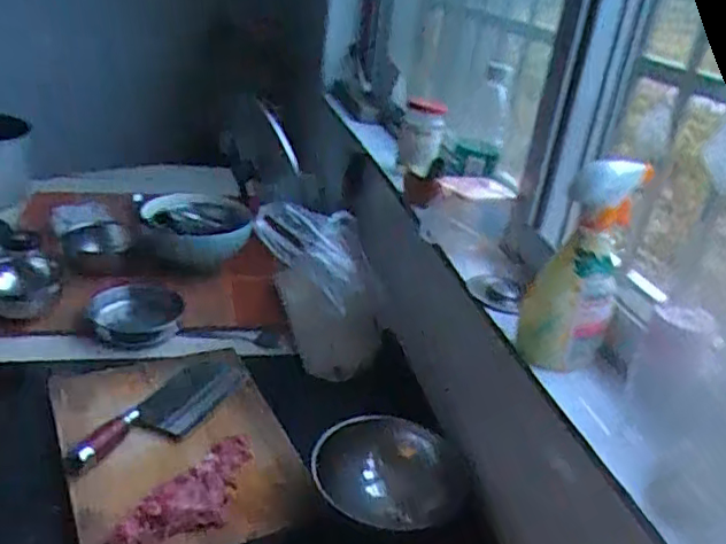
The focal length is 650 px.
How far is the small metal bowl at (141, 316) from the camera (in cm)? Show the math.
Edges: (85, 315), (182, 315)
Real span across the line of sight ≈ 15.6 cm
Apparent span = 182 − 85 = 97 px
Distance from the camera = focal length × real span ÷ apparent span = 650 × 15.6 ÷ 97 = 104.5 cm
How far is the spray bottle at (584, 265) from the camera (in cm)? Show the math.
Edges: (627, 160), (543, 369)
Real span across the line of sight ≈ 21.0 cm
Apparent span = √((627 − 543)² + (369 − 160)²) = 225 px
Distance from the camera = focal length × real span ÷ apparent span = 650 × 21.0 ÷ 225 = 60.7 cm
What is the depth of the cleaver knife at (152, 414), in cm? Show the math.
Edges: (74, 476), (237, 363)
Real span across the line of sight ≈ 25.4 cm
Apparent span = √((237 − 74)² + (476 − 363)²) = 198 px
Distance from the camera = focal length × real span ÷ apparent span = 650 × 25.4 ÷ 198 = 83.4 cm
